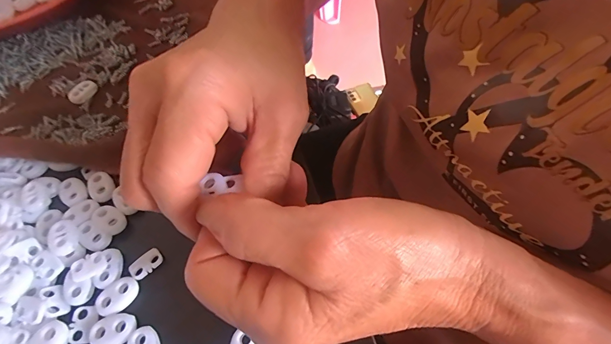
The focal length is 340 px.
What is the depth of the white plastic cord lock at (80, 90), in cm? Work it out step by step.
Edge pixels: (71, 102), (93, 81)
Physical size ≈ 2.4 cm
Size in pixels = √((93 − 71)² + (102 − 81)²) = 30 px
Distance from the camera = focal length × physical size ÷ size in pixels = 340 × 2.4 ÷ 30 = 27.2 cm
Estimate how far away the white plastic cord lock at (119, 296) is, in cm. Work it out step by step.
Edge pixels: (98, 312), (137, 281)
Physical size ≈ 2.7 cm
Size in pixels = √((137 − 98)² + (312 − 281)²) = 50 px
Distance from the camera = focal length × physical size ÷ size in pixels = 340 × 2.7 ÷ 50 = 18.4 cm
